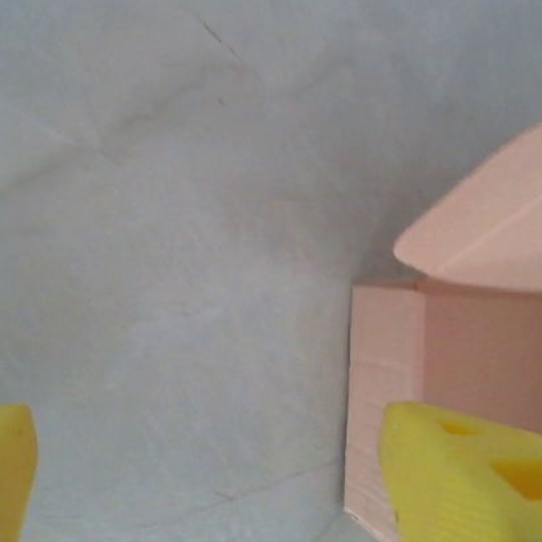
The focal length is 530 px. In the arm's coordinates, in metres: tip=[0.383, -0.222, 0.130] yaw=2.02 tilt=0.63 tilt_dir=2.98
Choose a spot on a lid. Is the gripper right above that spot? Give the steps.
Lid: pixel (540, 219)
Going straight down, the gripper lands at: (89, 340)
Gap right in the picture ≈ 0.116 m
Gap up in the picture ≈ 0.042 m
Picture right, in the arm's axes = (cos(yaw), sin(yaw)) = (cos(2.02), sin(2.02)) = (-0.434, 0.901)
Picture up, in the arm's axes = (-sin(yaw), cos(yaw)) = (-0.901, -0.434)
Move = gap right * picture right + gap up * picture up = 0.116 * (-0.434, 0.901) + 0.042 * (-0.901, -0.434) = (-0.088, 0.086) m
Goal = tip + move = (0.383, -0.222) + (-0.088, 0.086) = (0.295, -0.136) m
Length of the move = sqrt((-0.088)^2 + 0.086^2) = 0.123 m
Lined up (within 0.02 m)? 0.123 >= 0.02, so no
